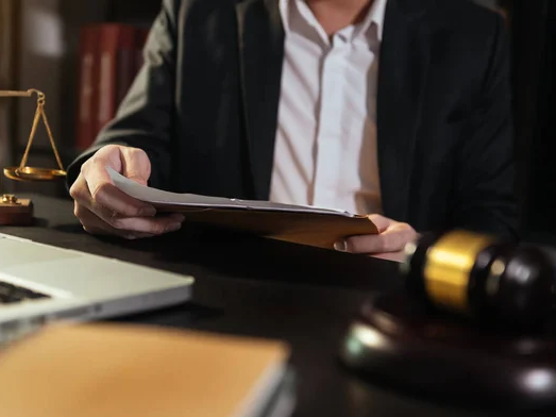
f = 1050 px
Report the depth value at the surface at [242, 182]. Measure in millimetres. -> About 1683 millimetres
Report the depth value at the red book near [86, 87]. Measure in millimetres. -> About 2132 millimetres
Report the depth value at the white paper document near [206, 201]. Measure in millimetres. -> About 1088 millimetres
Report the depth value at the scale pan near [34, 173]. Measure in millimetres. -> About 1382 millimetres
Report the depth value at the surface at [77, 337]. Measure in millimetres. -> About 756 millimetres
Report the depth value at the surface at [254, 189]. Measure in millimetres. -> About 1636 millimetres
